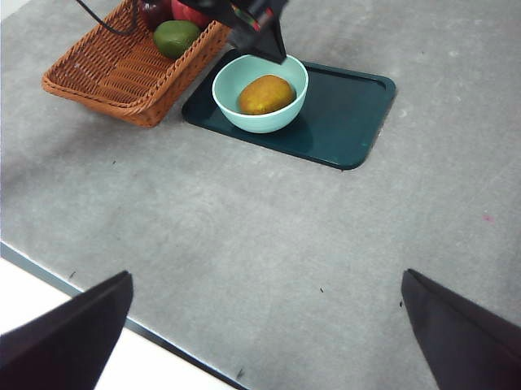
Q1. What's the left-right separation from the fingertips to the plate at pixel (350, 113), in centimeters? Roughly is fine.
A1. right: 11 cm

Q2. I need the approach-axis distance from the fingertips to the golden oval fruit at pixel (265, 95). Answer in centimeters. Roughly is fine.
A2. 37 cm

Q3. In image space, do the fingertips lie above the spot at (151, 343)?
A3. yes

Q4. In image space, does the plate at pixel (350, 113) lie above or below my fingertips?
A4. above

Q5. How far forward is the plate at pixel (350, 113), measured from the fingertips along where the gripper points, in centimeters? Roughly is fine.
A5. 38 cm

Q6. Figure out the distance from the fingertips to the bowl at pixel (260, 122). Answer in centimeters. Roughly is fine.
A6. 33 cm

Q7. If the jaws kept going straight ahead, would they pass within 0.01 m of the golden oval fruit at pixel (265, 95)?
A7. no

